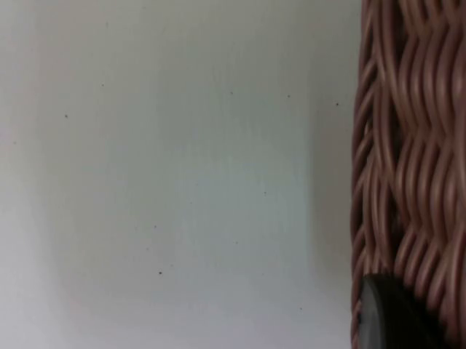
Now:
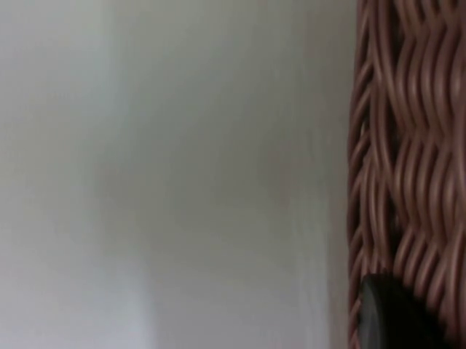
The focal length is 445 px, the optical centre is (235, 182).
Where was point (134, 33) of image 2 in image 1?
out of view
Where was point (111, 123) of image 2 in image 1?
out of view
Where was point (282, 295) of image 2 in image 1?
out of view
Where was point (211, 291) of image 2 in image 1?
out of view
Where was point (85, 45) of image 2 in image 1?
out of view
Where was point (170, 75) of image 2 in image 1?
out of view
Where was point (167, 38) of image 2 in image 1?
out of view
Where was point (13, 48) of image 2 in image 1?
out of view
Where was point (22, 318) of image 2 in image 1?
out of view
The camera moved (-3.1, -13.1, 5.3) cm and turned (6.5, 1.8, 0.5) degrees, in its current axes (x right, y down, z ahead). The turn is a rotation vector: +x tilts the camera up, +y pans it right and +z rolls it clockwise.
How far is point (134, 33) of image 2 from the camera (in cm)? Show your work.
In image 1: out of view, so can't triangulate
Depth ≈ 14.5 cm
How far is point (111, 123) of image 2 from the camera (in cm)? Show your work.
In image 1: out of view, so can't triangulate
Depth ≈ 14.3 cm
